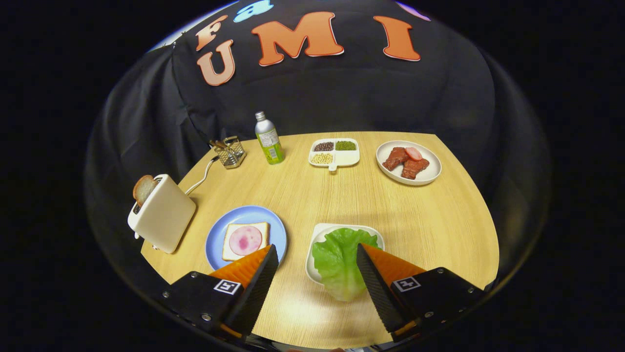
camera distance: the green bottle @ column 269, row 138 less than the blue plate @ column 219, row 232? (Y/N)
N
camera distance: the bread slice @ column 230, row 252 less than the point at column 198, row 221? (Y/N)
Y
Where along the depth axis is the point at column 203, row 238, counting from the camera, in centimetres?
32.5cm
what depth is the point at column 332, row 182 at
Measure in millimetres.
418mm
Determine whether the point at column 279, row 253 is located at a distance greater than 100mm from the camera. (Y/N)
Y
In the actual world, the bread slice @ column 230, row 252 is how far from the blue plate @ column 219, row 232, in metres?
0.081m
